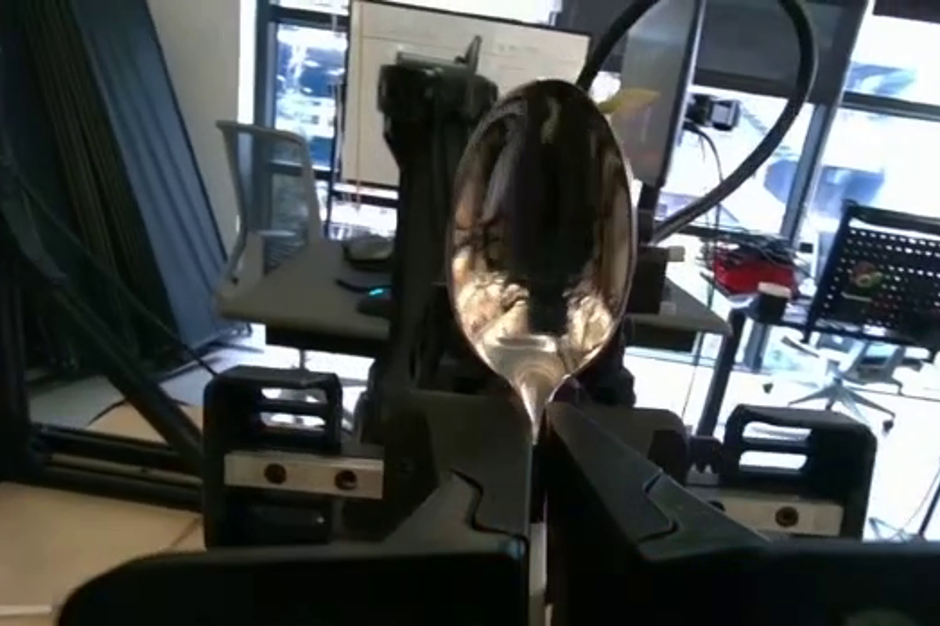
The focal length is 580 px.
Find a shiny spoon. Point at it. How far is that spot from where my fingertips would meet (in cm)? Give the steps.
Where the fingertips would meet: at (550, 422), depth ≈ 10.9 cm
Shiny spoon: at (540, 269), depth ≈ 11.9 cm
Forward = object depth - fingertip depth = 11.9 - 10.9 = 1.0 cm
Right of the fingertips ≈ -0.1 cm
Down from the fingertips ≈ -2.9 cm
Straight-line distance = sqrt(forward^2 + right^2 + down^2) = sqrt(1.0^2 + (-0.1)^2 + (-2.9)^2) = 3.1 cm
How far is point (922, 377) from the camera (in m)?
3.045
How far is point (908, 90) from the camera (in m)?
3.125
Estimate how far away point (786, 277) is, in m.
2.187
